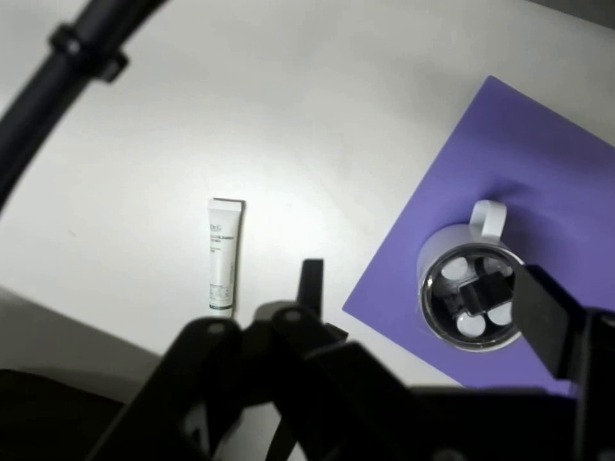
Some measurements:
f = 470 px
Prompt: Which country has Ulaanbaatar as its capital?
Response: Mongolia

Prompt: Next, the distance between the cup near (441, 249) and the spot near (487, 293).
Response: They're about 0.048 m apart.

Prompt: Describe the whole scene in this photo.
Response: A robot's or hand-held gripper's black parts reach over a pale tabletop. A white tube lies on the surface, and to the right a white mug holding several small white and dark items stands on a purple sheet. A black bar or cable crosses the top left corner.

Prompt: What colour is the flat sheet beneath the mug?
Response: The sheet beneath the mug is purple.

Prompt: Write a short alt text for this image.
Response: Overhead view of a white tube and a filled mug on a pale table, with black gripper parts in the foreground.

